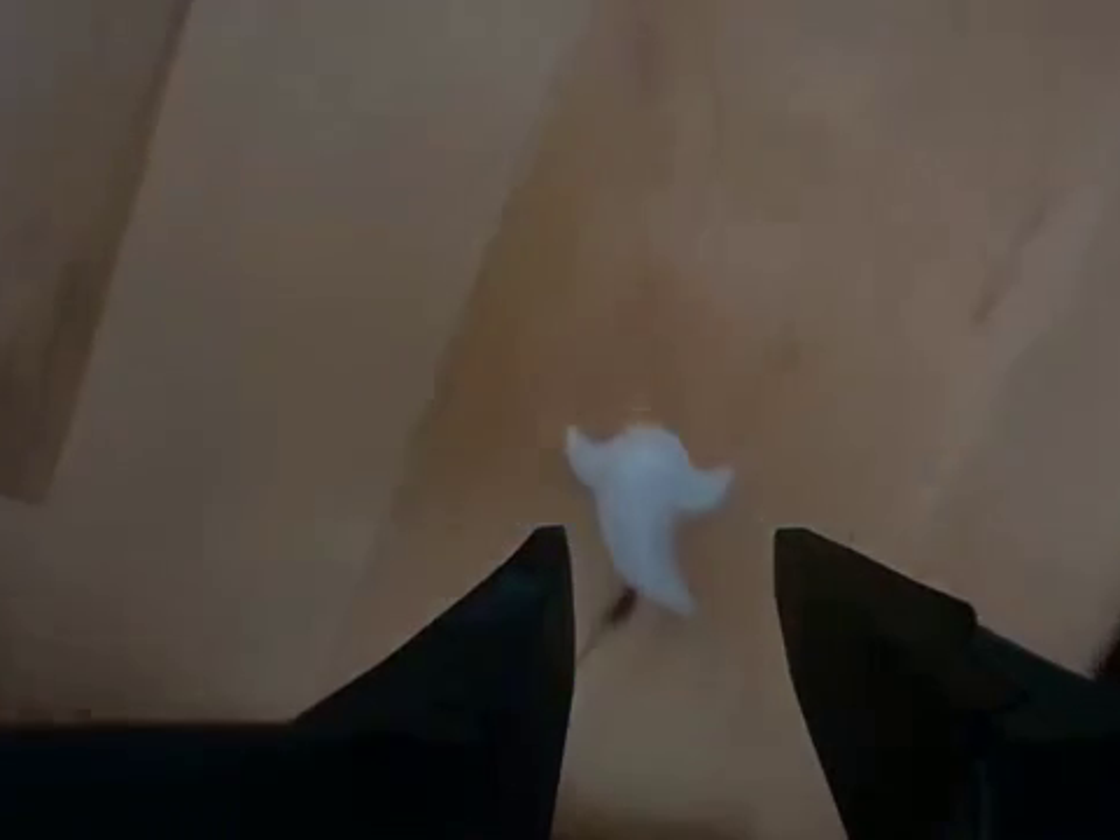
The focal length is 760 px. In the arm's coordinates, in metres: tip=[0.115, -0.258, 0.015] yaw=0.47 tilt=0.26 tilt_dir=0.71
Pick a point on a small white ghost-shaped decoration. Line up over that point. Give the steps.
Small white ghost-shaped decoration: at (645, 505)
Going straight down, the gripper lands at: (646, 503)
Offset right in the picture ≈ 0.000 m
Offset up in the picture ≈ 0.000 m
Picture right, in the arm's axes = (cos(yaw), sin(yaw)) = (cos(0.47), sin(0.47)) = (0.892, 0.453)
Picture up, in the arm's axes = (-sin(yaw), cos(yaw)) = (-0.453, 0.892)
Move = offset right × picture right + offset up × picture up = 0.000 × (0.892, 0.453) + 0.000 × (-0.453, 0.892) = (0.000, 0.000) m
Target = tip + move = (0.115, -0.258) + (0.000, 0.000) = (0.115, -0.258) m
Length of the move = √(0.000² + 0.000²) = 0.000 m
Lined up before moving (within 0.02 m)? 0.000 < 0.02, so yes
